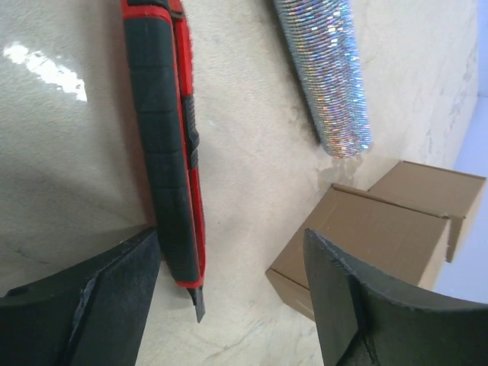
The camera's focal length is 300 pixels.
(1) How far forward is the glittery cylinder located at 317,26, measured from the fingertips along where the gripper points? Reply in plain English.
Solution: For the fingertips to be even with the glittery cylinder, the arm must advance 9.5 cm.
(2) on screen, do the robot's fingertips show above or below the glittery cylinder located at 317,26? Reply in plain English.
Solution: In the photo, the robot's fingertips are below the glittery cylinder located at 317,26.
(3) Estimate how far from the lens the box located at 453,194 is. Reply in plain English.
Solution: The distance between the lens and the box located at 453,194 is 33.9 cm.
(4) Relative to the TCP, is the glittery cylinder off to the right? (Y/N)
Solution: Y
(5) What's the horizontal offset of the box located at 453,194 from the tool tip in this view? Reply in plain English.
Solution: The horizontal offset in the image from the tool tip to the box located at 453,194 is 24.4 cm right.
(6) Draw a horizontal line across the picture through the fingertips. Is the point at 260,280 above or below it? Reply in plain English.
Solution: In the picture, the point at 260,280 is below the fingertips.
